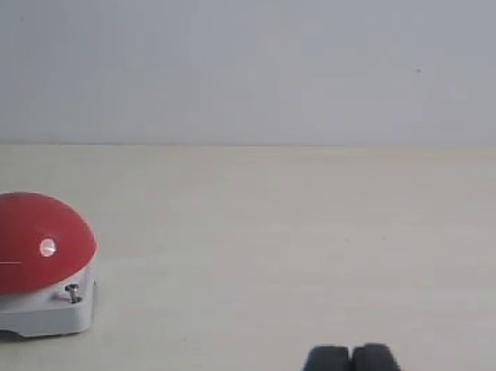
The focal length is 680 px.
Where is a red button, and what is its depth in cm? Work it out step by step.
Position in the image: (15, 243)
Endpoints: (9, 194), (22, 337)
Apparent size = √((22 - 9)² + (337 - 194)²) = 144 px
Physical size ≈ 9.0 cm
Depth = focal length × physical size / apparent size = 680 × 9.0 / 144 = 42.5 cm
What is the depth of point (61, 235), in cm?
43.0
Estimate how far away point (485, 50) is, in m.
0.652
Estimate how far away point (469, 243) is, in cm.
53.0
